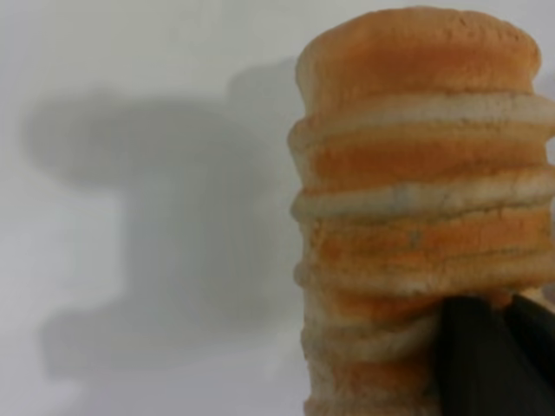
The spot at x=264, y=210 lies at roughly 0.204 m from the camera.
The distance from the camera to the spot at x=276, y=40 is 0.200 m.
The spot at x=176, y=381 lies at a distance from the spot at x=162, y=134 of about 0.093 m.
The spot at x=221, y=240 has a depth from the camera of 0.201 m.
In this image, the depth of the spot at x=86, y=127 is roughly 0.187 m.
